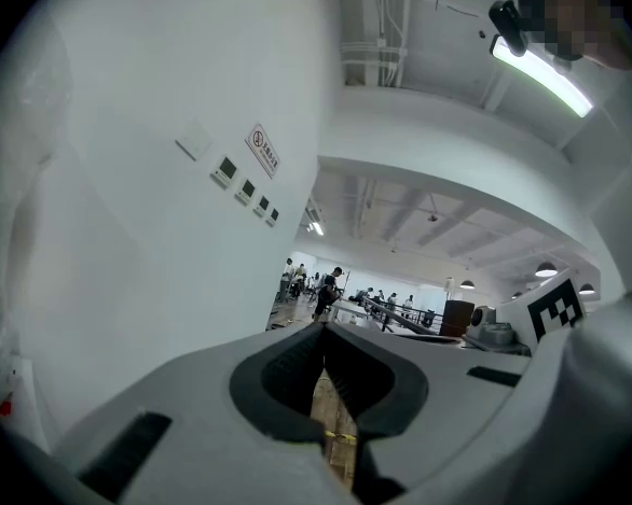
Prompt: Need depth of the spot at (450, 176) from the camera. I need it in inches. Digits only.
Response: 37.6

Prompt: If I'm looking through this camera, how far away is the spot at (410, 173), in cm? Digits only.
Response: 107.0

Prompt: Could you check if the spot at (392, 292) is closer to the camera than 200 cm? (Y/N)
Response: N.

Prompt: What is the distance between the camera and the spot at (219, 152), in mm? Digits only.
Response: 431

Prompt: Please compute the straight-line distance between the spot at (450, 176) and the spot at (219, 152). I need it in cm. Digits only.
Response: 147.2

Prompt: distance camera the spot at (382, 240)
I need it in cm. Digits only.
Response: 436.2

